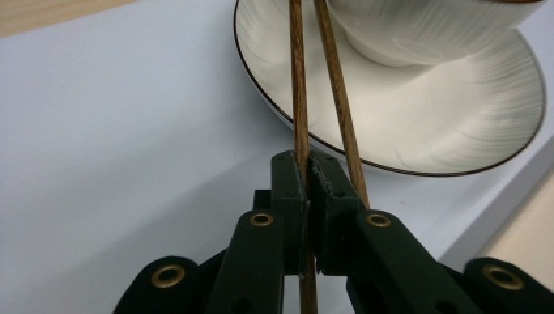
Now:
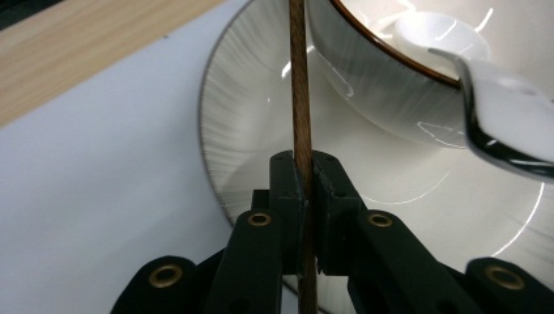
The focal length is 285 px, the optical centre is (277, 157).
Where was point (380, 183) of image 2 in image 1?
[362, 102]
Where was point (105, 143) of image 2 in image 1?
[139, 50]
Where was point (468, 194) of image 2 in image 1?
[426, 116]
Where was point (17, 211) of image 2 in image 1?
[57, 89]
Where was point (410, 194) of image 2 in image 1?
[384, 112]
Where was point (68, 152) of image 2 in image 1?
[106, 52]
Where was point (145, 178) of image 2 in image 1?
[172, 79]
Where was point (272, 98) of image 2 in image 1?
[282, 34]
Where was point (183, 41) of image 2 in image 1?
out of view
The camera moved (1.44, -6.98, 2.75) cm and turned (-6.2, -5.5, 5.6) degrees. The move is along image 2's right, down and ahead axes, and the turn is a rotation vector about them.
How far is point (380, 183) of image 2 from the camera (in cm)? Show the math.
Match in image 1: (362, 102)
Lens distortion: small
Corrected for the turn = (362, 102) rotated by (6.2, 5.5, -5.6) degrees = (388, 57)
Parallax in y = 57 − 183 = -126 px
Pixels from centre = 57 − 157 = -100 px
Depth = (focal length × move down − pixels from centre × move ahead) ÷ parallax = (285 × (-6.98) − (-100) × 2.75) ÷ (-126) = (-1989.3 − (-275)) ÷ (-126) = -1714.3 ÷ (-126) = 13.6 cm
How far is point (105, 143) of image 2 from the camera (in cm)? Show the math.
Match in image 1: (139, 50)
Lens distortion: small
Corrected for the turn = (139, 50) rotated by (6.2, 5.5, -5.6) degrees = (155, 32)
Parallax in y = 32 − 143 = -111 px
Pixels from centre = 32 − 157 = -125 px
Depth = (focal length × move down − pixels from centre × move ahead) ÷ parallax = (285 × (-6.98) − (-125) × 2.75) ÷ (-111) = (-1989.3 − (-343.75)) ÷ (-111) = -1645.55 ÷ (-111) = 14.8 cm
